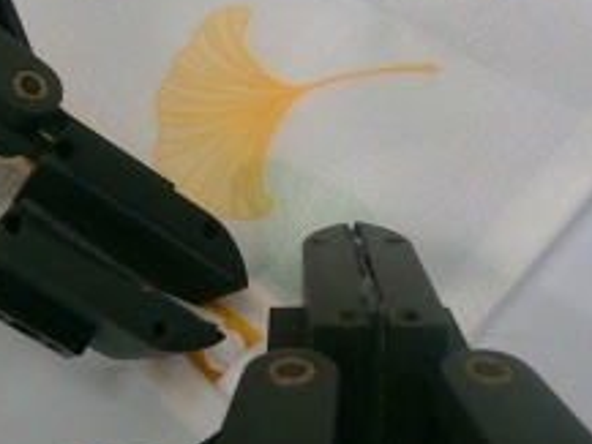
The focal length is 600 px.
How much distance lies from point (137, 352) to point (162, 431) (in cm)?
2.2

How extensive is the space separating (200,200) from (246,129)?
0.019 meters

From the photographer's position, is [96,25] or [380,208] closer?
[380,208]

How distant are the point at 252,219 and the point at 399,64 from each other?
47 millimetres

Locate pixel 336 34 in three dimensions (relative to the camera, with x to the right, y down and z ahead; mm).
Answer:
(9, -43, 138)

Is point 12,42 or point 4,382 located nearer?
point 12,42

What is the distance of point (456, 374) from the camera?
64mm

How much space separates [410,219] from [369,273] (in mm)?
41

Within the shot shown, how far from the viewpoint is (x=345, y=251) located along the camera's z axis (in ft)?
0.281

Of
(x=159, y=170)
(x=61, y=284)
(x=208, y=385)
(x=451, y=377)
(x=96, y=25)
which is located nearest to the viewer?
(x=451, y=377)

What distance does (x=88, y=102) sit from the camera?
148 millimetres

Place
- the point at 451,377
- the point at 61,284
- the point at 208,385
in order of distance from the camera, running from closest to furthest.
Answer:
the point at 451,377 < the point at 61,284 < the point at 208,385

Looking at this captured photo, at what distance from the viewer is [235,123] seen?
13.5 centimetres

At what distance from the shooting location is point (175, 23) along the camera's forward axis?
0.151 metres

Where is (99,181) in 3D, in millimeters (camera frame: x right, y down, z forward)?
(-33, -7, 100)

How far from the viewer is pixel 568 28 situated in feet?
0.406

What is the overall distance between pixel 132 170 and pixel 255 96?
4.2 centimetres

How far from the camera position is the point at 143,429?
115mm

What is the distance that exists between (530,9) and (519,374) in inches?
3.64

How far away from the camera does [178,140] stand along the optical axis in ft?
0.450

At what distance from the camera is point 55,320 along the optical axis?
0.095 meters

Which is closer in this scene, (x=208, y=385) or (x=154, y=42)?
(x=208, y=385)

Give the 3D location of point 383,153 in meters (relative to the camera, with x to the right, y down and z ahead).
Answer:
(0.018, -0.014, 0.124)
